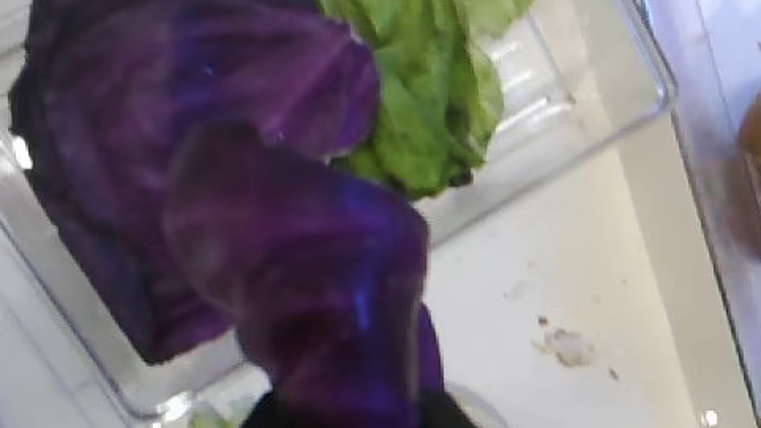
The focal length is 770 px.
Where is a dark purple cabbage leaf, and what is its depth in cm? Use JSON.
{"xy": [141, 56], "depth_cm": 21.0}
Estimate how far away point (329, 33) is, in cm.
22.6
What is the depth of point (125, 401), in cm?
25.6
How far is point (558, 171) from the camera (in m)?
0.280
